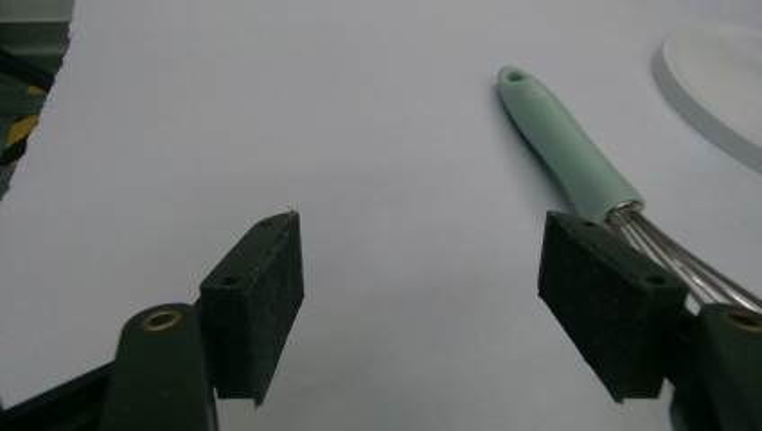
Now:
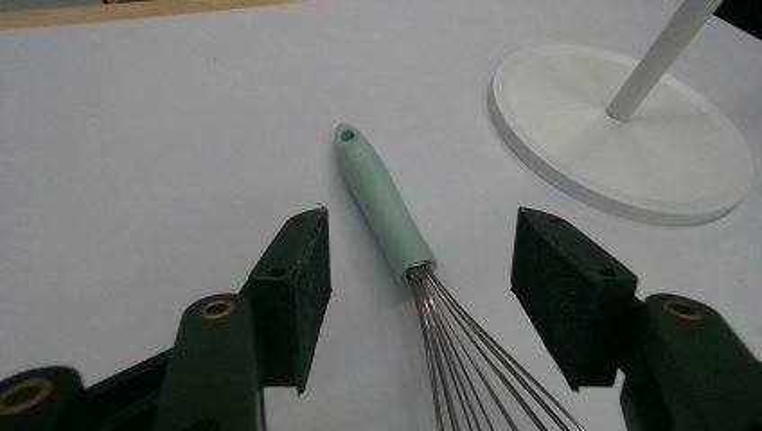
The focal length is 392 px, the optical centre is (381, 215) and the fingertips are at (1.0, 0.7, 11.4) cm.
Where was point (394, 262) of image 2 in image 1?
[587, 203]
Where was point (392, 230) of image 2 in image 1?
[585, 169]
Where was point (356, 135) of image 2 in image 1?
[526, 77]
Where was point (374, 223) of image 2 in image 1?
[559, 162]
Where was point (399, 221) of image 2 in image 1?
[594, 160]
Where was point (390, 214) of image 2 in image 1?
[581, 152]
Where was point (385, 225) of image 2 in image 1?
[575, 163]
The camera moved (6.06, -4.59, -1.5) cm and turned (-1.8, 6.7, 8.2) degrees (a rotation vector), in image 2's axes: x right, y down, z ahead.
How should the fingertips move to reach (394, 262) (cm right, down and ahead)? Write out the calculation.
Same point in image 1: (587, 203)
Lens distortion: small
With the camera's turn undone = (587, 203) rotated by (1.8, -6.7, -8.2) degrees = (528, 167)
Parallax in x = 528 − 394 = 134 px
Pixels from centre = 528 − 381 = 147 px
Depth = (focal length × move right − pixels from centre × move ahead) / parallax = (392 × 6.06 − 147 × (-1.5)) / 134 = (2375.52 − (-220.5)) / 134 = 2596.02 / 134 = 19.4 cm
Right of the camera = (x − centre x) × depth / focal length = (394 − 381) × 19.4 / 392 = 0.6 cm
Down from the camera = (y − centre y) × depth / focal length = (262 − 215) × 19.4 / 392 = 2.3 cm
From the fingertips = (right, down, depth) − fingertips = (0.6, 2.3, 19.4) − (1.0, 0.7, 11.4) = (-0.4, 1.6, 8.0) cm
Between the fingers? no
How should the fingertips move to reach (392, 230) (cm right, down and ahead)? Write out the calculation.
Same point in image 1: (585, 169)
Lens distortion: small
With the camera's turn undone = (585, 169) rotated by (1.8, -6.7, -8.2) degrees = (522, 135)
Parallax in x = 522 − 392 = 130 px
Pixels from centre = 522 − 381 = 141 px
Depth = (focal length × move right − pixels from centre × move ahead) / parallax = (392 × 6.06 − 141 × (-1.5)) / 130 = (2375.52 − (-211.5)) / 130 = 2587.02 / 130 = 19.9 cm
Right of the camera = (x − centre x) × depth / focal length = (392 − 381) × 19.9 / 392 = 0.6 cm
Down from the camera = (y − centre y) × depth / focal length = (230 − 215) × 19.9 / 392 = 0.8 cm
From the fingertips = (right, down, depth) − fingertips = (0.6, 0.8, 19.9) − (1.0, 0.7, 11.4) = (-0.4, 0.1, 8.5) cm
Between the fingers? no
